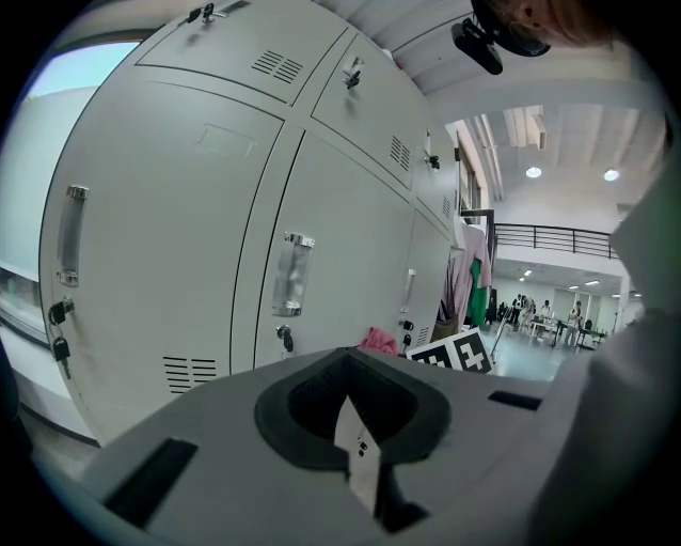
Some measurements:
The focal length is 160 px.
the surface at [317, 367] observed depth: 8.2 centimeters
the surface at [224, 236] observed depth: 15.2 centimeters
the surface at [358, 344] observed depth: 29.8 centimeters
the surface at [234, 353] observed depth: 17.1 centimeters
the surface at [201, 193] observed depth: 12.9 centimeters
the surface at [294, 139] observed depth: 17.4 centimeters
